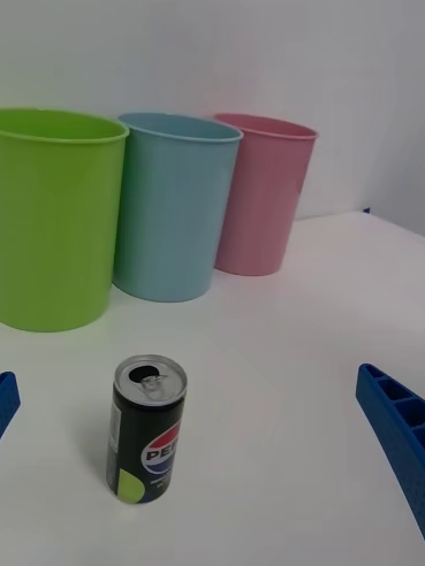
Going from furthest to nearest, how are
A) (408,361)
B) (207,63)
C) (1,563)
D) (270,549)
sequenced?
(207,63)
(408,361)
(270,549)
(1,563)

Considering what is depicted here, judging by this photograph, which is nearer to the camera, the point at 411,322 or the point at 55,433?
the point at 55,433

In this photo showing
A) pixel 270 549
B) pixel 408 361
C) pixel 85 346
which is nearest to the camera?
pixel 270 549

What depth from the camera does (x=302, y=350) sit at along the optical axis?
1.857ft

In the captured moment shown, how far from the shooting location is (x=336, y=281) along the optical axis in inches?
29.79

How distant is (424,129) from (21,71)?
0.984 metres

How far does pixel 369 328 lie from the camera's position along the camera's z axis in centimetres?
63.7

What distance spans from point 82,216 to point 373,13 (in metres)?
0.706

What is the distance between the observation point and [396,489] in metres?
0.403

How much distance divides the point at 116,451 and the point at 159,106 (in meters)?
0.491

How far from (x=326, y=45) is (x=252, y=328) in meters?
0.540

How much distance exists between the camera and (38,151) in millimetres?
410

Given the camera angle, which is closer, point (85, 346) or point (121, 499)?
point (121, 499)

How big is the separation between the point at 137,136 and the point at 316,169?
527 millimetres

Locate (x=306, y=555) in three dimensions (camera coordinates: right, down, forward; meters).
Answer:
(0.067, 0.194, 0.337)

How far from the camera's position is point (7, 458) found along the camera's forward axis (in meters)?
0.364

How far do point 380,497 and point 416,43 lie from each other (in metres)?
0.923

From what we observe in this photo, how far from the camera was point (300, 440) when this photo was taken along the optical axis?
1.421 feet

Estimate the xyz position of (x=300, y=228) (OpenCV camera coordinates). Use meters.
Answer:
(0.183, -0.116, 0.956)

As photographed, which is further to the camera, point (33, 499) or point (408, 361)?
point (408, 361)

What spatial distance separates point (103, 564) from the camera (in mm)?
306

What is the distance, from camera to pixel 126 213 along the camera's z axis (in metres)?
0.567

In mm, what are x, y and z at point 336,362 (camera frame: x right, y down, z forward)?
(147, 94, 552)
